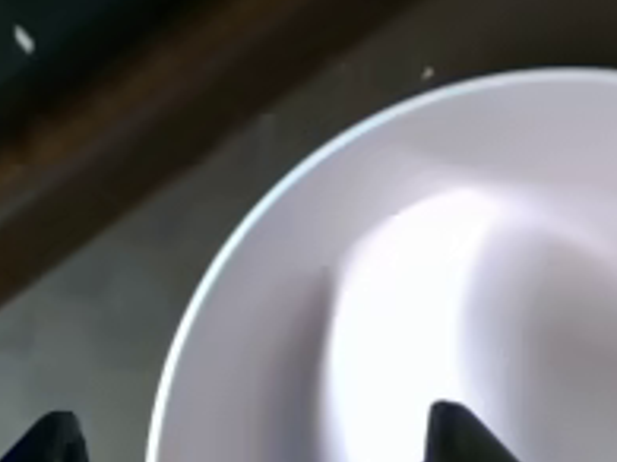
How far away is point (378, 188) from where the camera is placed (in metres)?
0.166

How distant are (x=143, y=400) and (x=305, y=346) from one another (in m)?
0.034

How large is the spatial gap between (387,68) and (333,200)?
46 millimetres

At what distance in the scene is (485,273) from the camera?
0.188 meters

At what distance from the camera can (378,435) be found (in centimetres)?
19.0

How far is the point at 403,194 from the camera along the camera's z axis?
0.564 feet

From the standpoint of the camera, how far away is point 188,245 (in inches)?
7.77

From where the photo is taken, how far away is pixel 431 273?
189mm

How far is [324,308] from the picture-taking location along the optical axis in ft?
0.615

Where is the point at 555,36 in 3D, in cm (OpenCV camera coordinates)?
(4.7, -3.7, 19.6)

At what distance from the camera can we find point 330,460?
191 millimetres

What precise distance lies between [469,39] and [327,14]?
2.8cm

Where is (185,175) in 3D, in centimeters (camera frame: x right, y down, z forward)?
(-2.4, -1.1, 19.8)

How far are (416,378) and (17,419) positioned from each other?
76 millimetres

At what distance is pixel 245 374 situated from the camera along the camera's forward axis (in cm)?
17.2

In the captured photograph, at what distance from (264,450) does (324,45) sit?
2.96 inches

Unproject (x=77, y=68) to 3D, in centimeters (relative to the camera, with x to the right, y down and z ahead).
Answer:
(-4.6, -3.2, 19.7)

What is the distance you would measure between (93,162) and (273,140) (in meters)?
0.035
